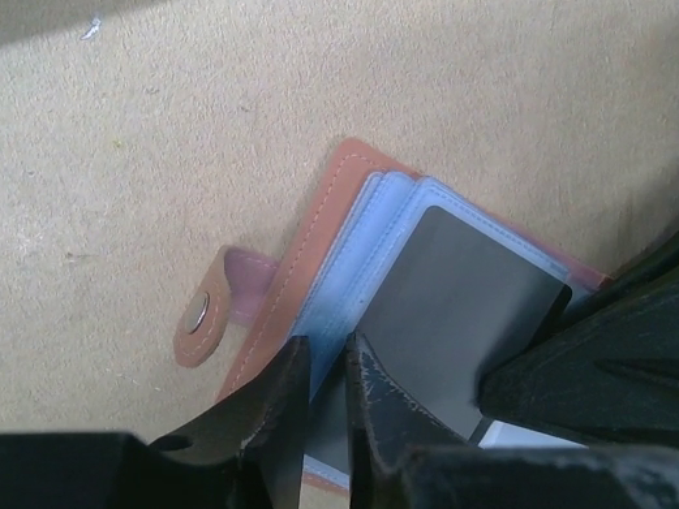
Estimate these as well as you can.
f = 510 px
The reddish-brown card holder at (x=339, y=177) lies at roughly 0.151 metres from the camera.
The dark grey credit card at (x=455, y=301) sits 0.155 metres from the camera.
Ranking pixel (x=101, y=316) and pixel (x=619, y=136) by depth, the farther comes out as pixel (x=619, y=136).
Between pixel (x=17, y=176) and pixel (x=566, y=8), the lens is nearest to pixel (x=17, y=176).
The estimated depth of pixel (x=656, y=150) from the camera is 0.172 metres.
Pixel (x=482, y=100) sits 0.156 metres from the camera.
